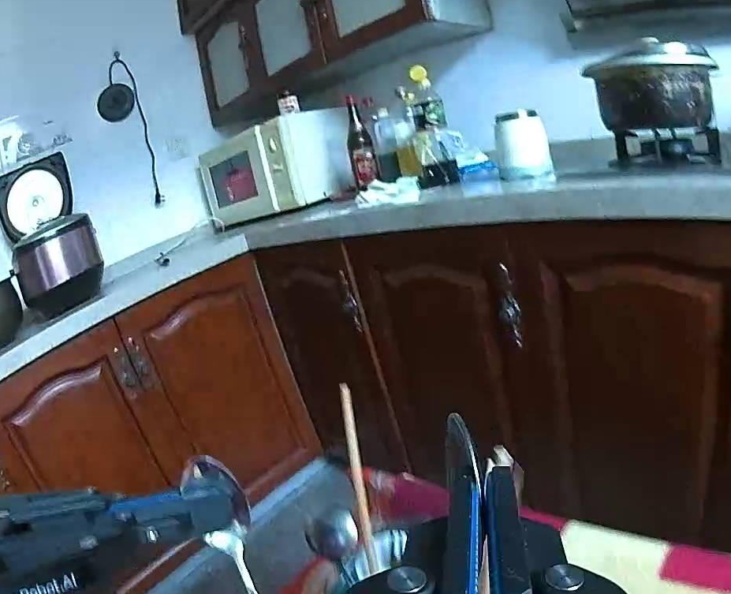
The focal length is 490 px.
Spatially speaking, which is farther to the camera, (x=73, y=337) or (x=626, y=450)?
(x=73, y=337)

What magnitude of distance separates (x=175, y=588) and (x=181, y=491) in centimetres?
128.9

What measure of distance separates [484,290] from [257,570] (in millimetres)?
963

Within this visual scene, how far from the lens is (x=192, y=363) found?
1.204 metres

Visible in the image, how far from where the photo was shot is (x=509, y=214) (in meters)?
0.716

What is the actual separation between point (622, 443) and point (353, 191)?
1014 millimetres

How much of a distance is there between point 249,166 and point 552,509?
4.223 feet

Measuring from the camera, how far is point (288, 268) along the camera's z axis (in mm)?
1220

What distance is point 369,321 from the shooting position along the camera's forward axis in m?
1.078

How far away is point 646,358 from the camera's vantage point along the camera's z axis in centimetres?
64.4

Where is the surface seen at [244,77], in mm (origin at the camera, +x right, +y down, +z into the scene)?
(-450, -761, 1543)

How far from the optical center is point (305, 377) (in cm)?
137.1

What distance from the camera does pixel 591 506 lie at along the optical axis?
82.7cm

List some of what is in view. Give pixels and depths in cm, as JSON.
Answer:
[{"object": "utensil cup", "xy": [379, 549], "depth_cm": 30.0}, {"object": "counter", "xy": [624, 194], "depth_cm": 57.2}]

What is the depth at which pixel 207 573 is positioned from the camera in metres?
1.190

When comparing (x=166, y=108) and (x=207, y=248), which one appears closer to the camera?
(x=207, y=248)

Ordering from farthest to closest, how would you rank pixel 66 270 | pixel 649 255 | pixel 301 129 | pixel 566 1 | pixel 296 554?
pixel 301 129, pixel 296 554, pixel 66 270, pixel 566 1, pixel 649 255

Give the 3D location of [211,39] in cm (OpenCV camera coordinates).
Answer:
(-62.9, -97.9, 161.4)
